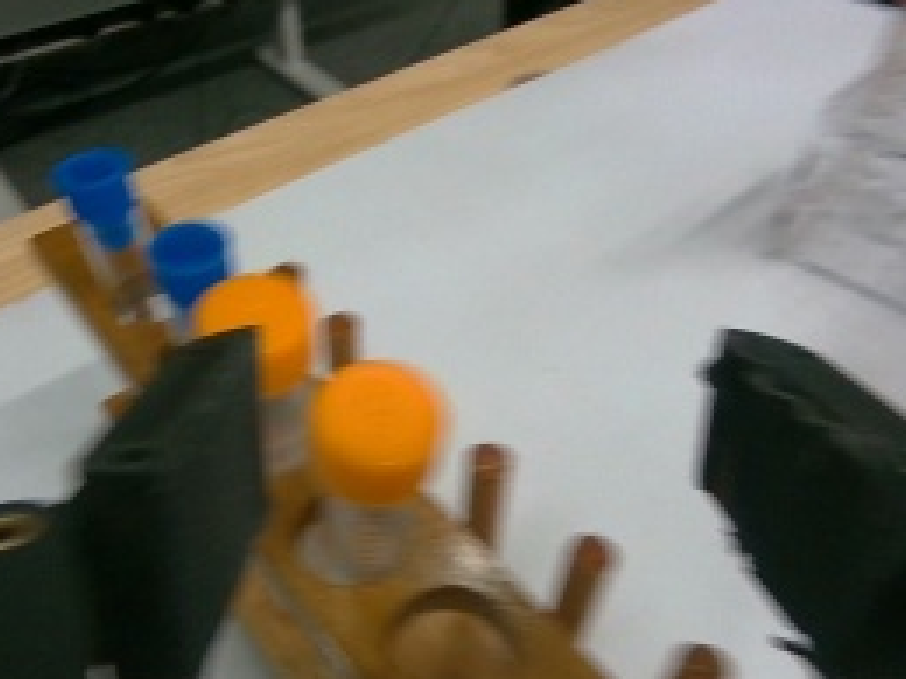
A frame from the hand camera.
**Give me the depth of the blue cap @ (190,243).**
The blue cap @ (190,243) lies at roughly 15.1 centimetres from the camera.

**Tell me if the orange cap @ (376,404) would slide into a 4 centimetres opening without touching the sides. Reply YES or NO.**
YES

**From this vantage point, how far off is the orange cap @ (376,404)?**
The orange cap @ (376,404) is at a depth of 11.6 centimetres.

